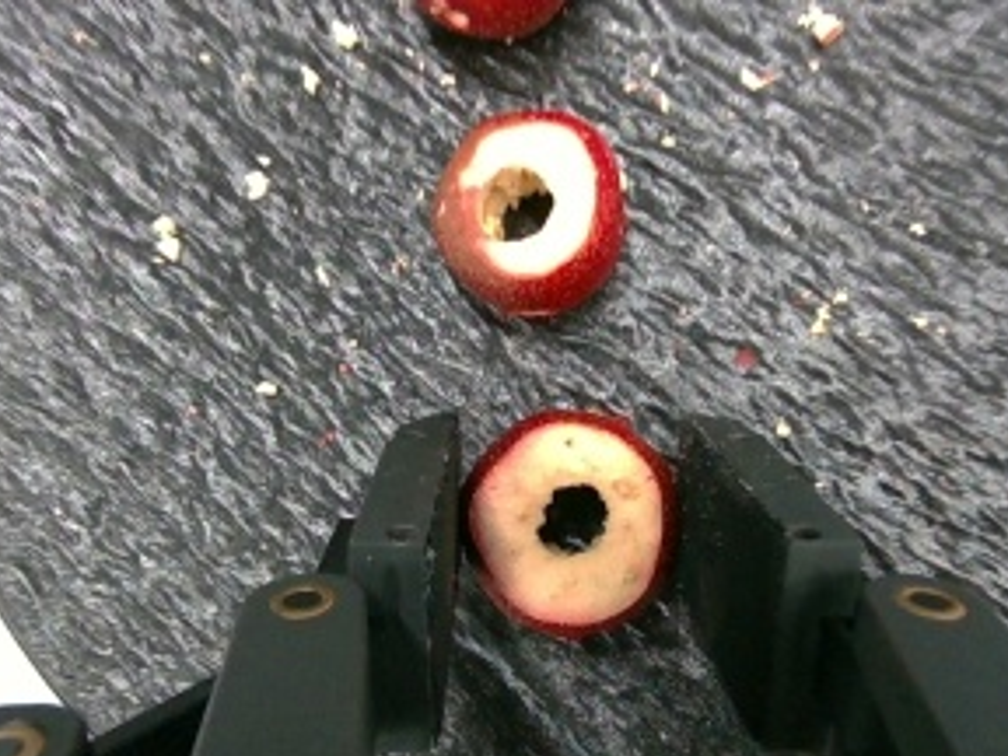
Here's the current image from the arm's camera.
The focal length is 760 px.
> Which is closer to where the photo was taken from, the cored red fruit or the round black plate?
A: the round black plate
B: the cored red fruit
B
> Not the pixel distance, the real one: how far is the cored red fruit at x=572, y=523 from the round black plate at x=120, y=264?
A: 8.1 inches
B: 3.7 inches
B
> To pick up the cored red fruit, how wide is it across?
0.9 inches.
